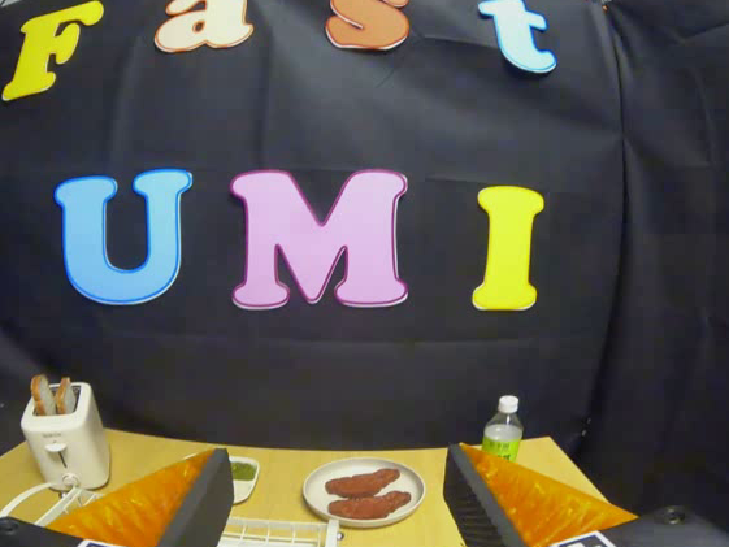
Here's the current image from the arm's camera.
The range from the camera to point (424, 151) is 0.810 meters.
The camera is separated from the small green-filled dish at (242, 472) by 0.628 meters.
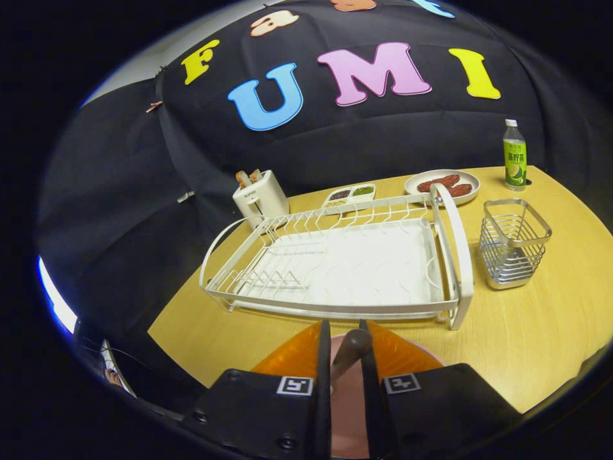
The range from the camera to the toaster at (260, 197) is 0.561 meters.
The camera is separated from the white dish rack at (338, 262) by 0.366 meters.
